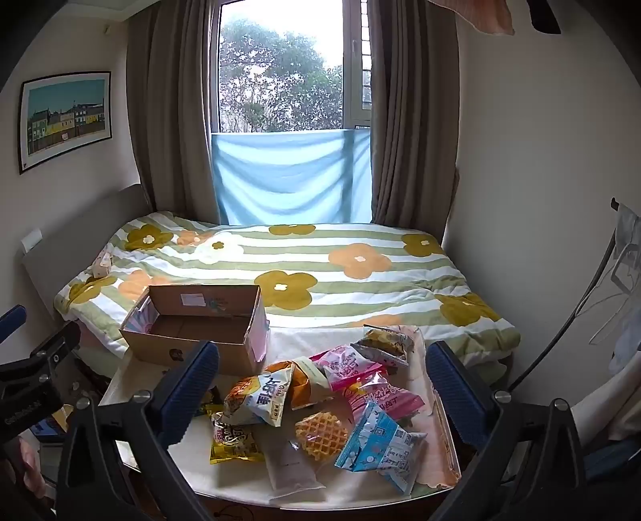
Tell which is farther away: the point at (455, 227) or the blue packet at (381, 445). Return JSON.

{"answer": "point at (455, 227)"}

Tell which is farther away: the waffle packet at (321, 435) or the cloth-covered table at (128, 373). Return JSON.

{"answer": "cloth-covered table"}

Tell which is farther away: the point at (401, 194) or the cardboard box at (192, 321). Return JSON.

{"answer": "point at (401, 194)"}

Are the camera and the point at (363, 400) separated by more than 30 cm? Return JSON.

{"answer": true}

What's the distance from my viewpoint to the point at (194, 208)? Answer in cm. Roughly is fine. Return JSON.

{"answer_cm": 155}

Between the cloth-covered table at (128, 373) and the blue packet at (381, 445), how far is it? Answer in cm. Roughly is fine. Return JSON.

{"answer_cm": 53}

